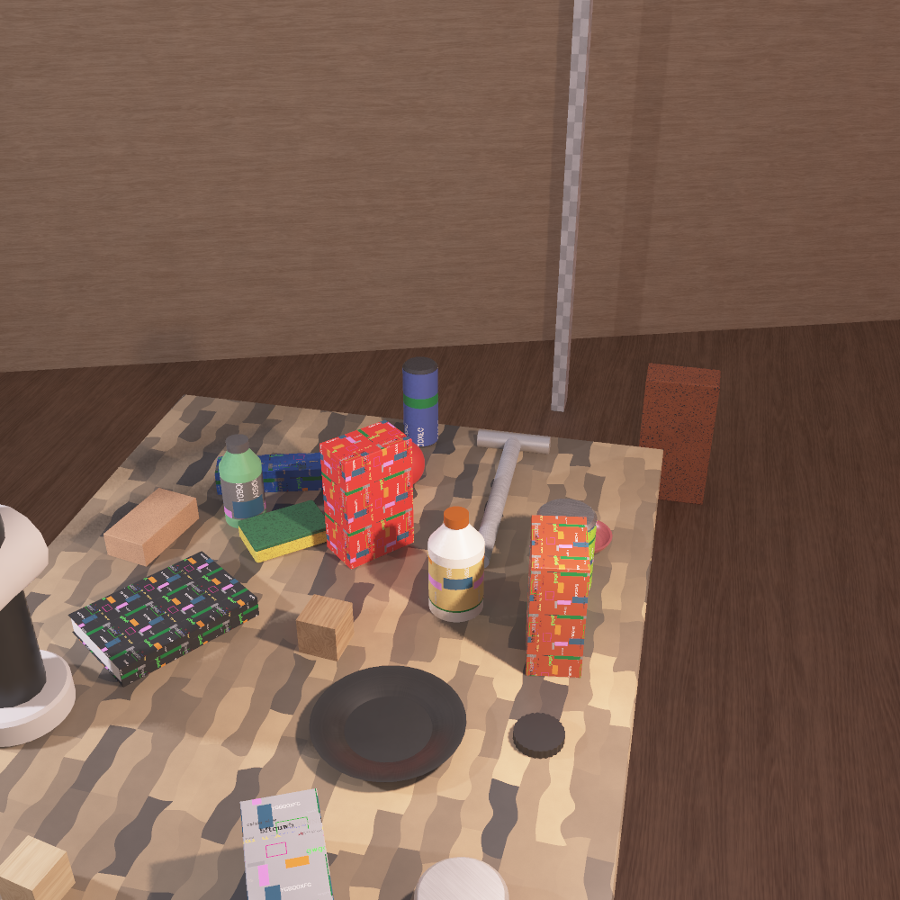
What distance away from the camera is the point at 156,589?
1334 millimetres

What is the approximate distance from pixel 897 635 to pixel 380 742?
1892mm

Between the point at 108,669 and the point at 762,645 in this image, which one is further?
the point at 762,645

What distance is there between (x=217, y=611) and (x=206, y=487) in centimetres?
31.8

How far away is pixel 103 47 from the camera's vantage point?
3287 millimetres

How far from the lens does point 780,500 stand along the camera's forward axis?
3.127m

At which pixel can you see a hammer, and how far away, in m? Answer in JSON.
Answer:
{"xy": [504, 476], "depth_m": 1.552}

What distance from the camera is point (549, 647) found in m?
1.220

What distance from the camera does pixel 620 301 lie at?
3.967m

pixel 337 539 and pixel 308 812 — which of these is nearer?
pixel 308 812

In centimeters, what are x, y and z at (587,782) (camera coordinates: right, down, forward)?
(14.1, 34.2, 111.3)

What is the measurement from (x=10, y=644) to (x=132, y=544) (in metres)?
0.299

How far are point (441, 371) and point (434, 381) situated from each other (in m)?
2.202

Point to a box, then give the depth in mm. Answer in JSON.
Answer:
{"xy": [151, 526], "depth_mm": 1431}

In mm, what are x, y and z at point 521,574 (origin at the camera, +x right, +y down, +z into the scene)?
(93, 162, 1402)

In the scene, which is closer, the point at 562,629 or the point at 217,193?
the point at 562,629

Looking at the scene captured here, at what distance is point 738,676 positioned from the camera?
8.267 feet

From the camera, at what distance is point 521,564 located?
1.420 metres

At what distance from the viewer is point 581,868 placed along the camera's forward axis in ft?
3.367
